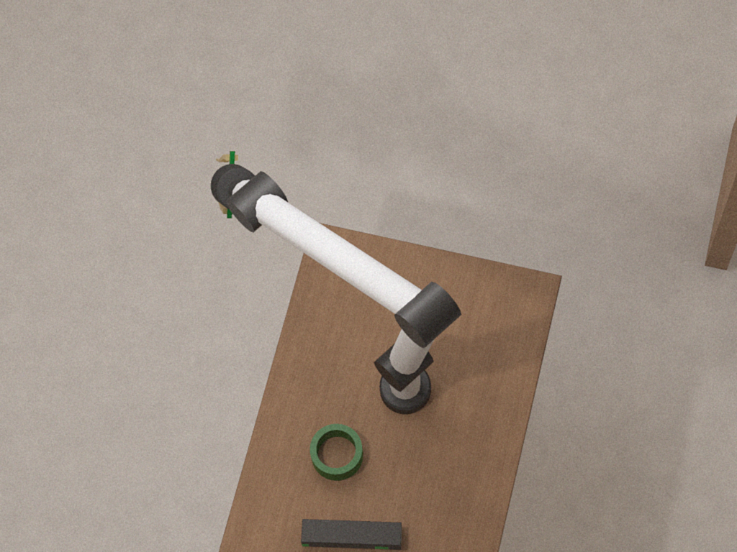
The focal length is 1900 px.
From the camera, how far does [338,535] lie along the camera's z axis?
357.8 cm

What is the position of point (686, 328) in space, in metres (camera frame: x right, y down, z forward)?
(0.759, 0.124, 4.518)

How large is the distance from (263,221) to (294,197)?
1299mm

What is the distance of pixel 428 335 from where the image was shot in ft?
10.29

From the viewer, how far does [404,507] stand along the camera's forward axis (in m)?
3.63

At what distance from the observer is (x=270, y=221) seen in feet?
11.05

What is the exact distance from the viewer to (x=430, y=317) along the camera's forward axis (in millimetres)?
3132

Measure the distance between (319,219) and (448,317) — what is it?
5.066 ft

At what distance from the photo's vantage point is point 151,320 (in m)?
4.58

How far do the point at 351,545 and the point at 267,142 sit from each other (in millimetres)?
1443

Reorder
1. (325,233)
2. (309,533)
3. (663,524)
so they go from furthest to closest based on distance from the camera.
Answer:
(663,524), (309,533), (325,233)

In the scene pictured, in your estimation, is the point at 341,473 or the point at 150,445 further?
the point at 150,445

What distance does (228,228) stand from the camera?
4656 mm

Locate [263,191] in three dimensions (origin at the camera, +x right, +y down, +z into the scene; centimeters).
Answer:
(-18.8, -15.1, 339.7)

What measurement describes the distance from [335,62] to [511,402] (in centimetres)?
141.1

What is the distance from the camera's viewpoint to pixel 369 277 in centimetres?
321.8
